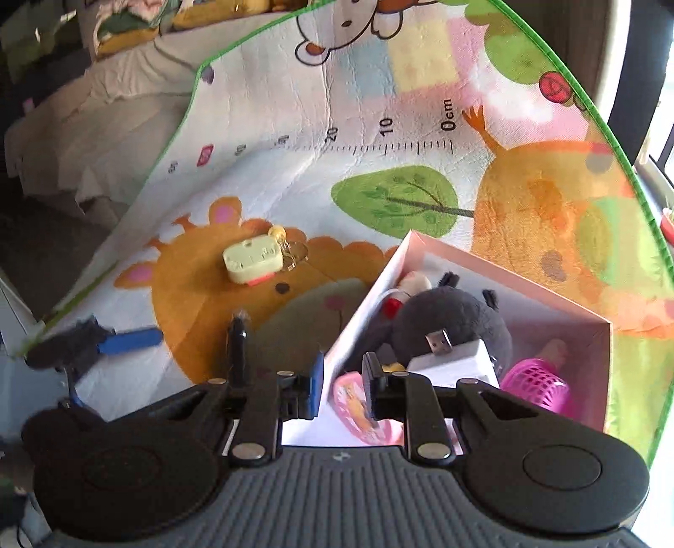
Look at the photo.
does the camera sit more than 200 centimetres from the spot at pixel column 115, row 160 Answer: no
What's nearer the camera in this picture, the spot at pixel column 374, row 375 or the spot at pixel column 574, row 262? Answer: That would be the spot at pixel column 374, row 375.
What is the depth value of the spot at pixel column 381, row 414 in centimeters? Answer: 9.5 centimetres, roughly.
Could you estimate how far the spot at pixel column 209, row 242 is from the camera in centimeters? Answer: 32.4 centimetres, roughly.
